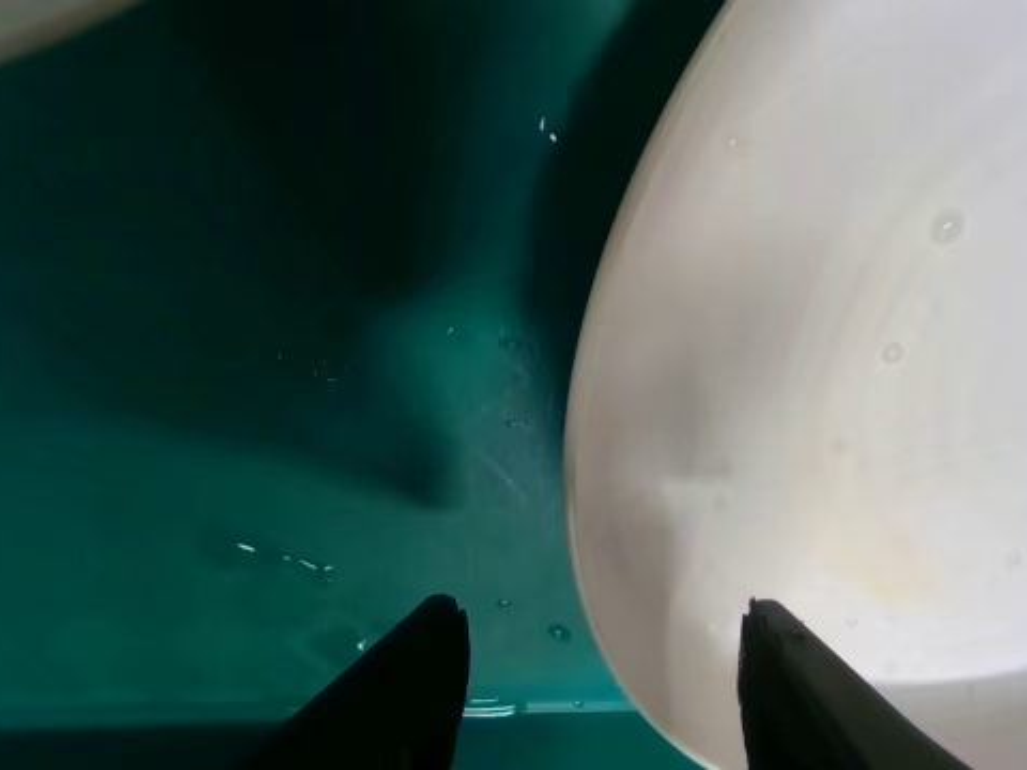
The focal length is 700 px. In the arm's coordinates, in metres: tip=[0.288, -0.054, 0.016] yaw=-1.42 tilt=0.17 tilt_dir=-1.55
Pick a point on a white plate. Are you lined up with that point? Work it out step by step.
White plate: pixel (927, 409)
Where the gripper would land: (577, 537)
Offset right in the picture ~ 0.060 m
Offset up in the picture ~ 0.016 m
Picture right, in the arm's axes = (cos(yaw), sin(yaw)) = (cos(-1.42), sin(-1.42)) = (0.150, -0.989)
Picture up, in the arm's axes = (-sin(yaw), cos(yaw)) = (0.989, 0.150)
Move = offset right * picture right + offset up * picture up = 0.060 * (0.150, -0.989) + 0.016 * (0.989, 0.150) = (0.025, -0.057) m
Goal = tip + move = (0.288, -0.054) + (0.025, -0.057) = (0.313, -0.111) m
Distance to move = sqrt(0.025**2 + (-0.057)**2) = 0.062 m
Lined up (within 0.02 m)? 0.062 >= 0.02, so no
